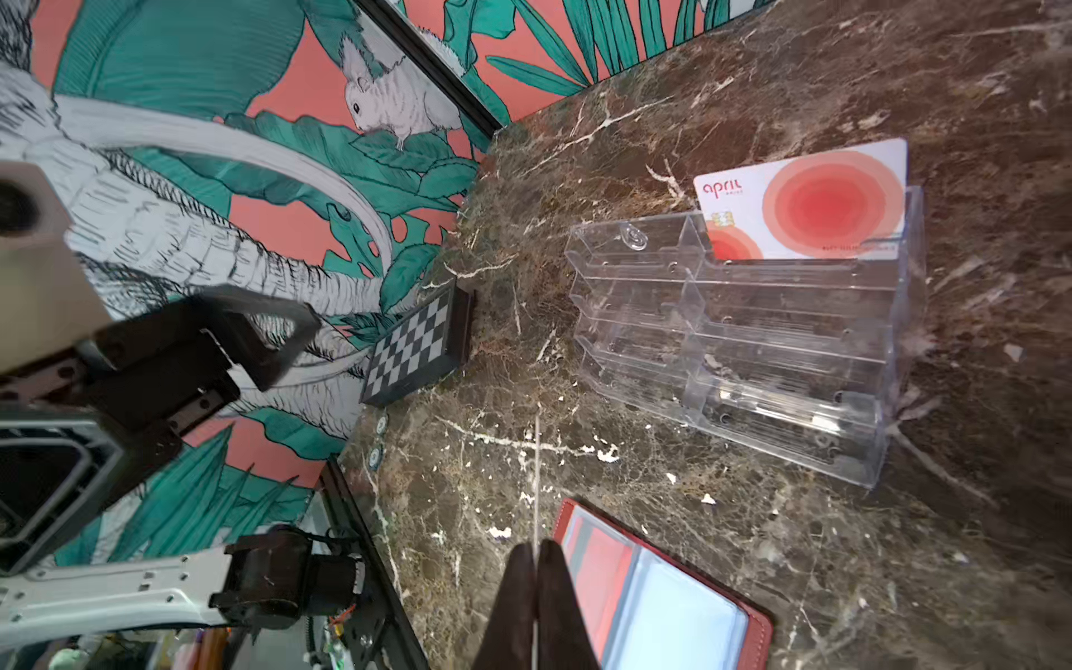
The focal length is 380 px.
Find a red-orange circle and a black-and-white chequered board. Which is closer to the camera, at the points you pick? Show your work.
Red-orange circle: at (835, 196), depth ~ 16.8 cm
Black-and-white chequered board: at (422, 347), depth ~ 55.8 cm
Compare the depths: 16.8 < 55.8
Answer: red-orange circle
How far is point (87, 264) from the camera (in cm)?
51.6
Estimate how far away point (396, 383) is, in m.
0.578
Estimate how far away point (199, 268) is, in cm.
58.4
